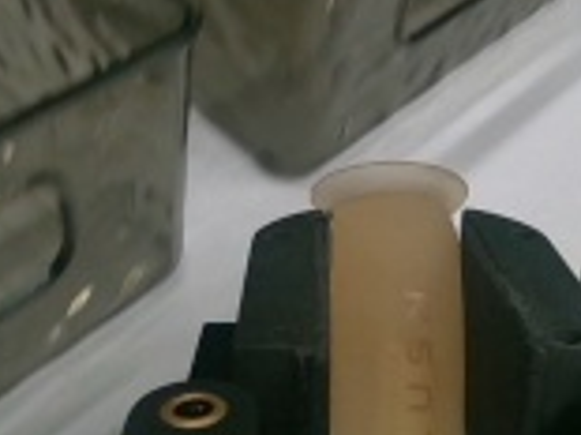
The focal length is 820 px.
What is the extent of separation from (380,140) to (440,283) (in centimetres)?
15.8

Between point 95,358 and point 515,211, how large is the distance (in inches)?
4.81

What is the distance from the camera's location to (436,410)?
0.079 metres

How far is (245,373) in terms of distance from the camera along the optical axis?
73mm

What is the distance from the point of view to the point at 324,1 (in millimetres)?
179

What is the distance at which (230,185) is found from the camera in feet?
0.737

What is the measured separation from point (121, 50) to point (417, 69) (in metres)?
0.098

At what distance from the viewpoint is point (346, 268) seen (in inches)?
3.48

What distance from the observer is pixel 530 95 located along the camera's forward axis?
0.263 meters

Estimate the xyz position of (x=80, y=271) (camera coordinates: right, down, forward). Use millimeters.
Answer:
(-43, 11, 169)

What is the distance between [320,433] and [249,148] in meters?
0.161

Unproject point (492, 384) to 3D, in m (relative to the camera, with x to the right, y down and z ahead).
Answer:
(0.020, 0.016, 0.079)

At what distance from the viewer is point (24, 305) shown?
6.33 inches

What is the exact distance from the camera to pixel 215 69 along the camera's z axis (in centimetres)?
21.9

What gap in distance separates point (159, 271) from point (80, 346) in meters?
0.025

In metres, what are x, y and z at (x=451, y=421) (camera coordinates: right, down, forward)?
(0.016, 0.020, 0.080)

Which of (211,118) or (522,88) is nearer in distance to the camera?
(211,118)

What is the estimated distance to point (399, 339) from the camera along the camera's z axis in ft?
0.269
